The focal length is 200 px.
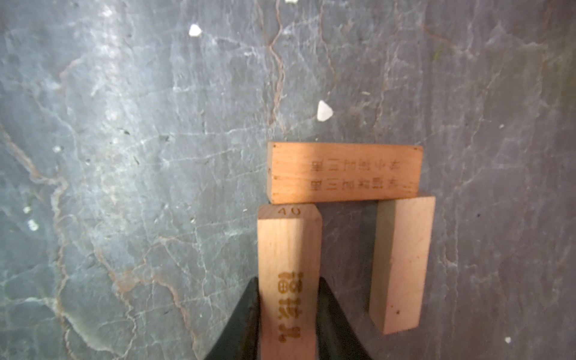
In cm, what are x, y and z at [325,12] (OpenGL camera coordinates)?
(1.9, 7.1, -9.3)

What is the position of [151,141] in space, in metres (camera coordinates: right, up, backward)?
(-0.056, 0.014, -0.085)

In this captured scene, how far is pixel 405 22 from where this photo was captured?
10.3 centimetres

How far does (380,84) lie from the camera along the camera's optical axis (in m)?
0.11

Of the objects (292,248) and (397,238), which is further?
(397,238)

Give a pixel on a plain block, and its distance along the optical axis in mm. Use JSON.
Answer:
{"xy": [400, 265], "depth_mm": 110}

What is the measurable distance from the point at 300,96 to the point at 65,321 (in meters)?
0.14

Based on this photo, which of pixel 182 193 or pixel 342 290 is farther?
pixel 342 290

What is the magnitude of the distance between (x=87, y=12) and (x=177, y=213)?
0.08m

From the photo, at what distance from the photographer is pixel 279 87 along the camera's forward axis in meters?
0.09

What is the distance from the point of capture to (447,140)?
0.400 feet

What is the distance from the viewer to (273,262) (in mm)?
78

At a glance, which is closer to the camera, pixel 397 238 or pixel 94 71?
pixel 94 71

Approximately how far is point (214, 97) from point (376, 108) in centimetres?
8.2

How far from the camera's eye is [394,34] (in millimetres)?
103

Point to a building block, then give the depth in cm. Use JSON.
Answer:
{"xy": [288, 246], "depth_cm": 7.7}

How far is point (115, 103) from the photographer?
8.0 cm

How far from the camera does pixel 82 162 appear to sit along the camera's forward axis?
8.0 cm

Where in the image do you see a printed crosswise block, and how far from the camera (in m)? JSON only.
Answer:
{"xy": [343, 171], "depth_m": 0.093}
